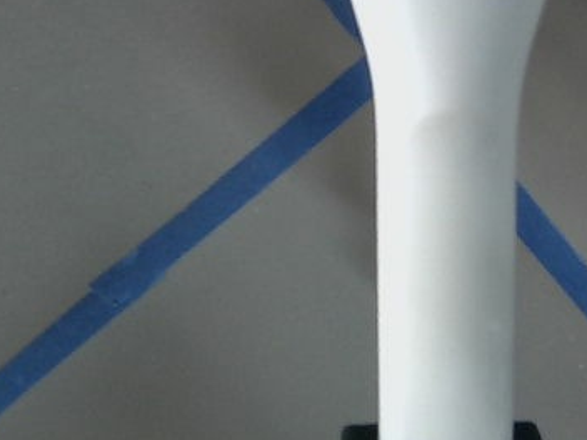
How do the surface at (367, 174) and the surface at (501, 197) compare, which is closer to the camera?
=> surface at (501, 197)
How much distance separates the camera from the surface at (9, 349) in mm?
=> 224
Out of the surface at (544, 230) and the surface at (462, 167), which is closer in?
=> surface at (462, 167)
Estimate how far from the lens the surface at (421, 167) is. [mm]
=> 110
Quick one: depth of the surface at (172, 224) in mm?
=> 210
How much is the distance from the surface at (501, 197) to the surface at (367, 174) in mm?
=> 93
